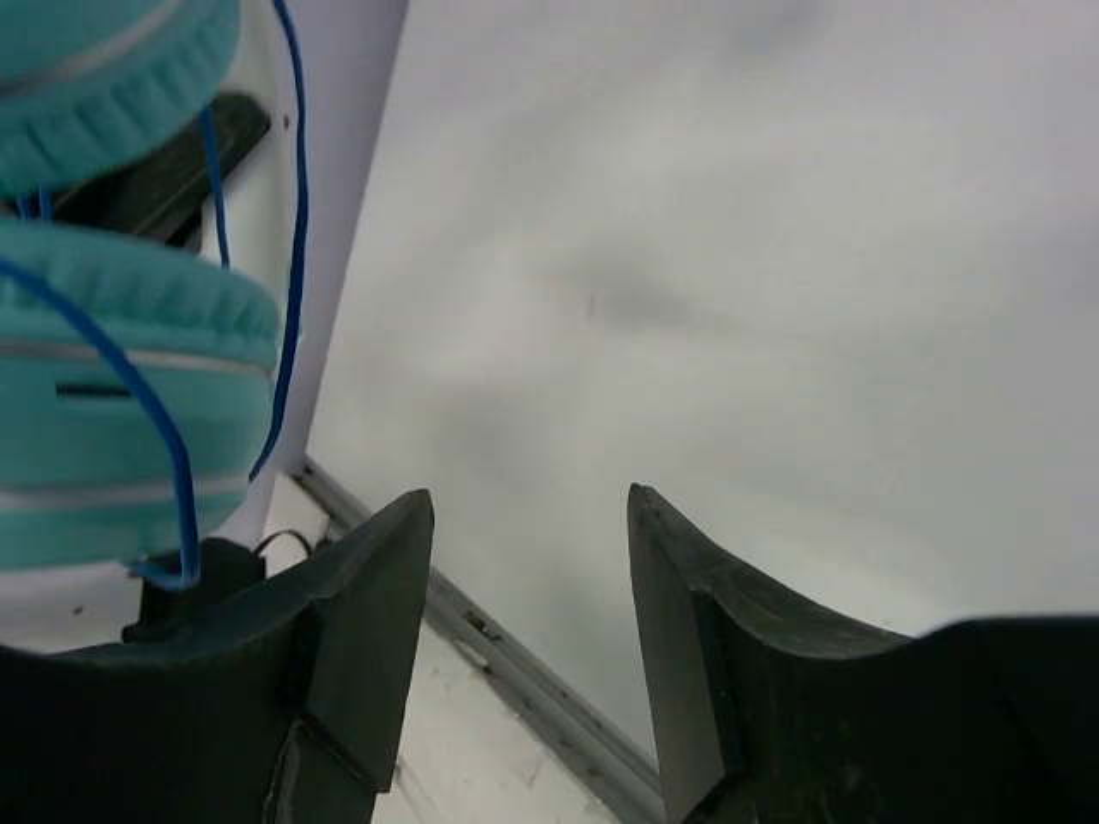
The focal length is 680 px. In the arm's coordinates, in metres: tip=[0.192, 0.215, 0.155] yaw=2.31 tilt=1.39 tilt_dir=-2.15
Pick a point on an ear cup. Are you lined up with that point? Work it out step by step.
Ear cup: pixel (86, 464)
Where the gripper would land if it went straight down: (529, 504)
Error right in the picture: about 0.006 m, after correcting for the viewing angle (in raw pixels, the point is left of the landing spot)
Error up in the picture: about -0.008 m, after correcting for the viewing angle (in raw pixels, the point is above the landing spot)
Picture right, in the arm's axes = (cos(yaw), sin(yaw)) = (cos(2.31), sin(2.31)) = (-0.674, 0.739)
Picture up, in the arm's axes = (-sin(yaw), cos(yaw)) = (-0.739, -0.674)
Move = error right * picture right + error up * picture up = 0.006 * (-0.674, 0.739) + (-0.008) * (-0.739, -0.674) = (0.002, 0.010) m
New position = tip + move = (0.192, 0.215) + (0.002, 0.010) = (0.194, 0.225) m
Distance to move = sqrt(0.002^2 + 0.010^2) = 0.010 m
Lined up (within 0.02 m)? 0.010 < 0.02, so yes
